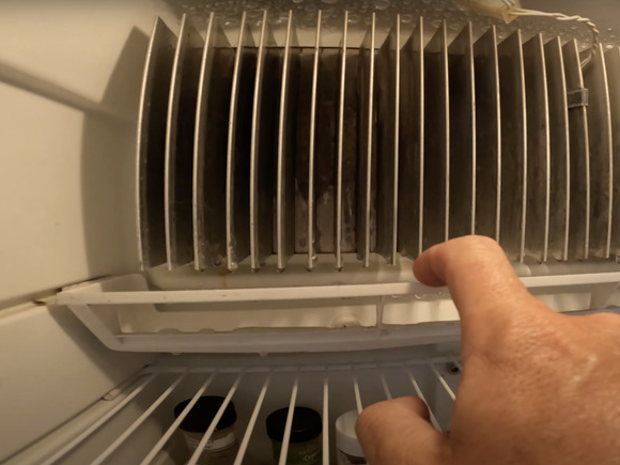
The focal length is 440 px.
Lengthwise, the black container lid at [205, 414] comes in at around 4.5 cm.
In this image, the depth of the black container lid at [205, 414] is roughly 31.1 cm.
